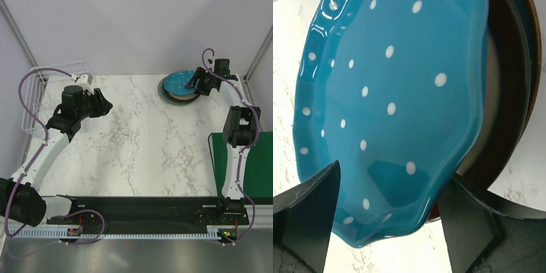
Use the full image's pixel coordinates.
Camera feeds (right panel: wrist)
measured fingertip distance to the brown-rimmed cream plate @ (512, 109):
84 mm
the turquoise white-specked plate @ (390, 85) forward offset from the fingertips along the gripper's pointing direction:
42 mm
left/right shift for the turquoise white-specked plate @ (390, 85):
right: 3 mm
